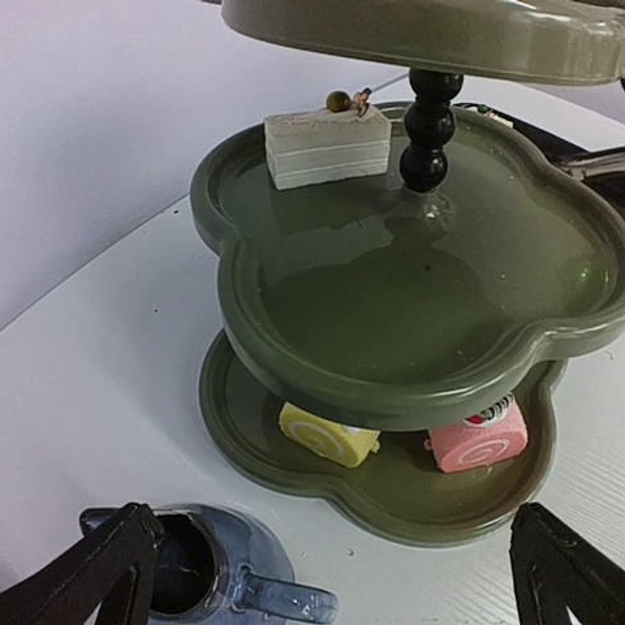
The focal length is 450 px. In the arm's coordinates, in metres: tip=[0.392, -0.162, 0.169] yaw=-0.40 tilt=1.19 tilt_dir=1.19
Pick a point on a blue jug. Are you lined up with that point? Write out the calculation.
Blue jug: at (214, 580)
Where the gripper would land, going straight down: (349, 599)
Gap right in the picture: about -0.054 m
Gap up in the picture: about -0.002 m
Picture right, in the arm's axes = (cos(yaw), sin(yaw)) = (cos(-0.40), sin(-0.40)) = (0.921, -0.389)
Picture up, in the arm's axes = (-sin(yaw), cos(yaw)) = (0.389, 0.921)
Move = gap right * picture right + gap up * picture up = -0.054 * (0.921, -0.389) + (-0.002) * (0.389, 0.921) = (-0.051, 0.019) m
Goal = tip + move = (0.392, -0.162) + (-0.051, 0.019) = (0.341, -0.143) m
Length of the move = sqrt((-0.051)^2 + 0.019^2) = 0.054 m
Lined up (within 0.02 m)? 0.054 >= 0.02, so no
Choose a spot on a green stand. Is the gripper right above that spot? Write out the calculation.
Green stand: at (427, 301)
Where the gripper would land, going straight down: (349, 599)
Gap right in the picture: about 0.037 m
Gap up in the picture: about 0.103 m
Picture right, in the arm's axes = (cos(yaw), sin(yaw)) = (cos(-0.40), sin(-0.40)) = (0.921, -0.389)
Picture up, in the arm's axes = (-sin(yaw), cos(yaw)) = (0.389, 0.921)
Move = gap right * picture right + gap up * picture up = 0.037 * (0.921, -0.389) + 0.103 * (0.389, 0.921) = (0.074, 0.080) m
Goal = tip + move = (0.392, -0.162) + (0.074, 0.080) = (0.466, -0.082) m
Length of the move = sqrt(0.074^2 + 0.080^2) = 0.109 m
Lined up (within 0.02 m)? 0.109 >= 0.02, so no
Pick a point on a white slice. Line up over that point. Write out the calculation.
White slice: at (327, 146)
Where the gripper would land, going straight down: (349, 599)
Gap right in the picture: about -0.007 m
Gap up in the picture: about 0.200 m
Picture right, in the arm's axes = (cos(yaw), sin(yaw)) = (cos(-0.40), sin(-0.40)) = (0.921, -0.389)
Picture up, in the arm's axes = (-sin(yaw), cos(yaw)) = (0.389, 0.921)
Move = gap right * picture right + gap up * picture up = -0.007 * (0.921, -0.389) + 0.200 * (0.389, 0.921) = (0.071, 0.187) m
Goal = tip + move = (0.392, -0.162) + (0.071, 0.187) = (0.463, 0.025) m
Length of the move = sqrt(0.071^2 + 0.187^2) = 0.200 m
Lined up before the move (within 0.02 m)? 0.200 >= 0.02, so no
